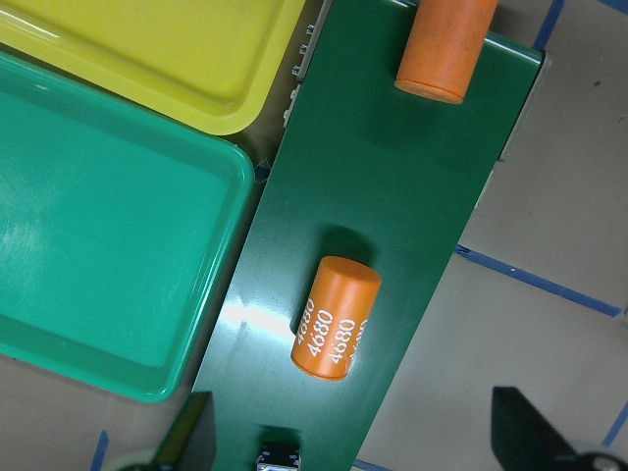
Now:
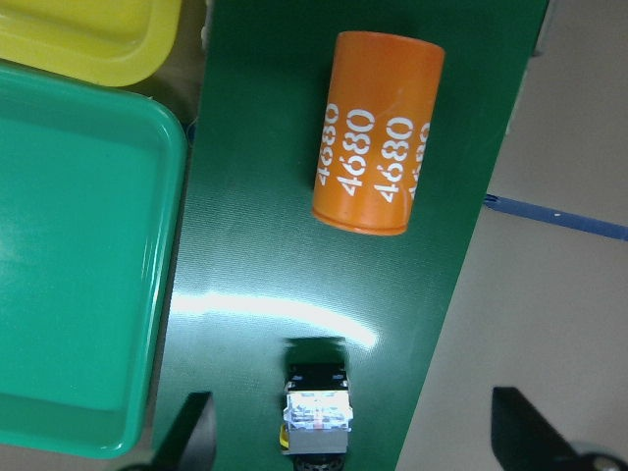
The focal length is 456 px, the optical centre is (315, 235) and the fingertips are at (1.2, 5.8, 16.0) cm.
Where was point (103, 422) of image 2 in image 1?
[148, 375]
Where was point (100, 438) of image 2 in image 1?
[145, 386]
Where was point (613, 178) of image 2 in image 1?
[558, 248]
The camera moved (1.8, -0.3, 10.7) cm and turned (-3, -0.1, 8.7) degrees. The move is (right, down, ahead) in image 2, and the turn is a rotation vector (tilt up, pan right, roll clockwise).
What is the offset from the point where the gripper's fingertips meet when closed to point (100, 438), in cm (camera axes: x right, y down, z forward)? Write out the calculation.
Match in image 1: (145, 386)
Lens distortion: small
Without the rotation = (145, 386) rotated by (3, 0.1, -8.7) degrees = (171, 383)
Disparity in x = 171 - 100 = 71 px
Pixels from centre = 171 - 315 = -144 px
Depth = (focal length × move right - pixels from centre × move ahead) / disparity = (456 × 1.8 - (-144) × 10.7) / 71 = (820.8 - (-1540.8)) / 71 = 2361.6 / 71 = 33.3 cm
Right of the camera = (x - centre x) × depth / focal length = (100 - 315) × 33.3 / 456 = -15.7 cm
Down from the camera = (y - centre y) × depth / focal length = (438 - 235) × 33.3 / 456 = 14.8 cm
Offset = (right, down, depth) - fingertips = (-15.7, 14.8, 33.3) - (1.2, 5.8, 16.0) = (-16.9, 9.0, 17.3) cm
Between the fingers? no
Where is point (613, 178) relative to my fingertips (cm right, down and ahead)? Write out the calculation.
Match in image 1: (558, 248)
Lens distortion: small
Without the rotation = (558, 248) rotated by (3, 0.1, -8.7) degrees = (557, 187)
Disparity in x = 557 - 613 = -56 px
Pixels from centre = 557 - 315 = 242 px
Depth = (focal length × move right - pixels from centre × move ahead) / disparity = (456 × 1.8 - 242 × 10.7) / (-56) = (820.8 - 2589.4) / (-56) = -1768.6 / (-56) = 31.6 cm
Right of the camera = (x - centre x) × depth / focal length = (613 - 315) × 31.6 / 456 = 20.7 cm
Down from the camera = (y - centre y) × depth / focal length = (178 - 235) × 31.6 / 456 = -4.0 cm
Offset = (right, down, depth) - fingertips = (20.7, -4.0, 31.6) - (1.2, 5.8, 16.0) = (19.5, -9.8, 15.6) cm
Between the fingers? no
